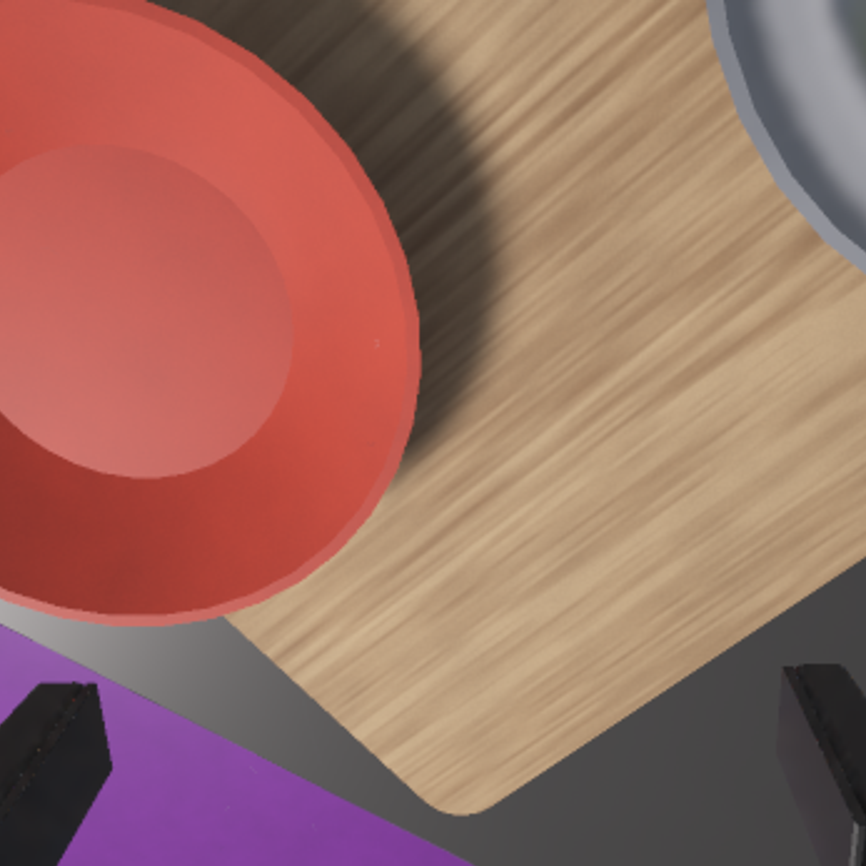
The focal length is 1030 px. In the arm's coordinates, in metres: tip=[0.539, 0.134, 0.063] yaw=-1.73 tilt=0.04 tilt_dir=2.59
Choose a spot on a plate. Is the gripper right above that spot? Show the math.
Plate: at (86, 308)
Going straight down, the gripper lands at: (484, 372)
Gap right in the image: about -0.093 m
Gap up in the image: about 0.018 m
Image right, in the arm's axes = (cos(yaw), sin(yaw)) = (cos(-1.73), sin(-1.73)) = (-0.159, -0.987)
Image up, in the arm's axes = (-sin(yaw), cos(yaw)) = (0.987, -0.159)
Move = gap right * image right + gap up * image up = -0.093 * (-0.159, -0.987) + 0.018 * (0.987, -0.159) = (0.033, 0.089) m
Target = tip + move = (0.539, 0.134) + (0.033, 0.089) = (0.572, 0.223) m
Distance to move = sqrt(0.033^2 + 0.089^2) = 0.095 m
Lined up (within 0.02 m)? 0.095 >= 0.02, so no
